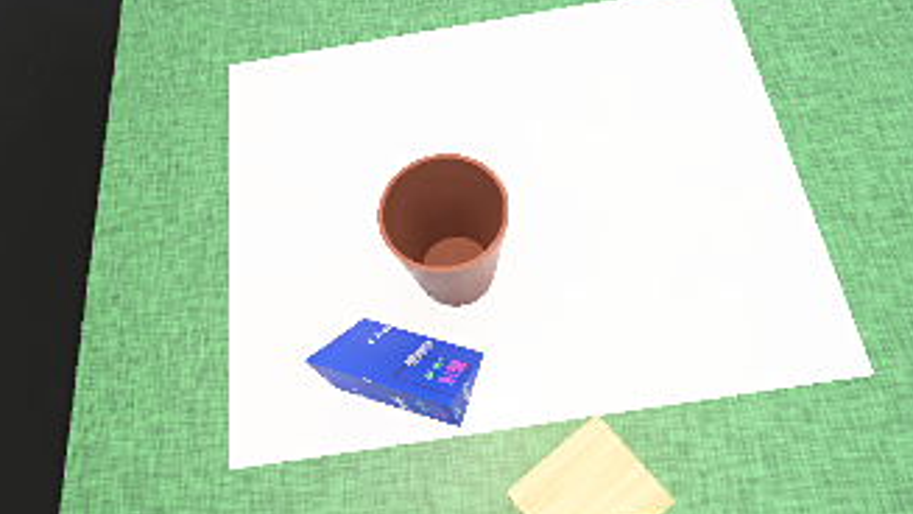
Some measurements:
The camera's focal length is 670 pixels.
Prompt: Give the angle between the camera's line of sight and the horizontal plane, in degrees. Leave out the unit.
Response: 66

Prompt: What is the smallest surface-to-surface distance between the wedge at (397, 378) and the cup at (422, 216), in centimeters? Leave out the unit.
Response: 2.2

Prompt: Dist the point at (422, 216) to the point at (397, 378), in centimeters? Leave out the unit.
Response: 10.8

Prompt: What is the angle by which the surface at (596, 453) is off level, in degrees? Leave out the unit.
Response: 0

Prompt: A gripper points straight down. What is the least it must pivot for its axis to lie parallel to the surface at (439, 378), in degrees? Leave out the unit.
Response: 35

